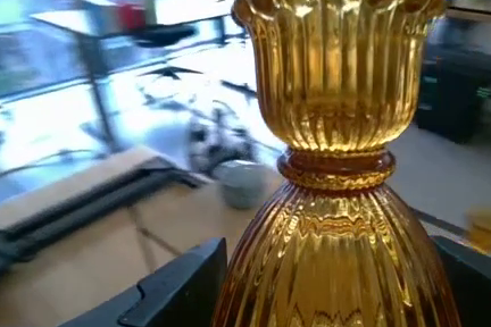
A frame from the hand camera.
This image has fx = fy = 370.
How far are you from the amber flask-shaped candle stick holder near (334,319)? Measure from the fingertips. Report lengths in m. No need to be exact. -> It measures 0.04 metres.
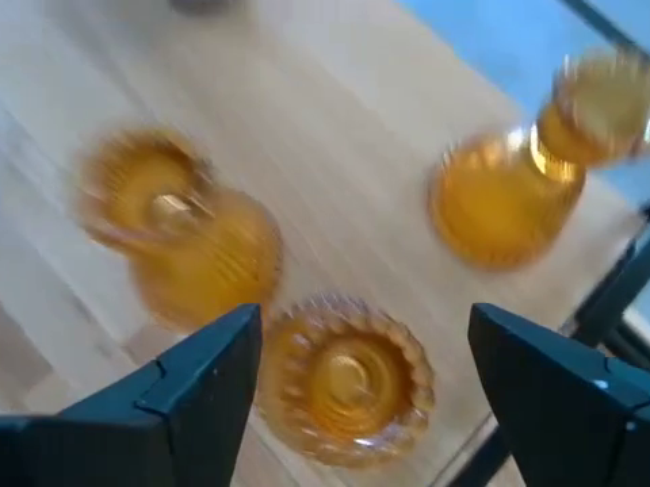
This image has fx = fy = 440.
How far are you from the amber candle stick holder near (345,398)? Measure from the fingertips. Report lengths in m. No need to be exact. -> It measures 0.08 metres.
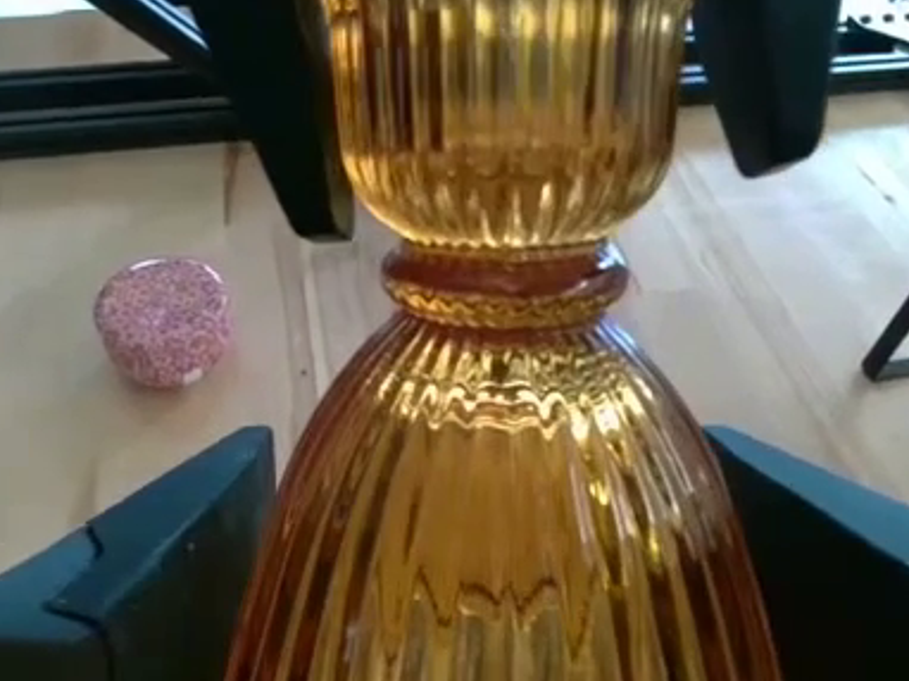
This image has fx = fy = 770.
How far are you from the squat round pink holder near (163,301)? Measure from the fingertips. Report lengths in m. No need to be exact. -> It measures 0.29 metres.
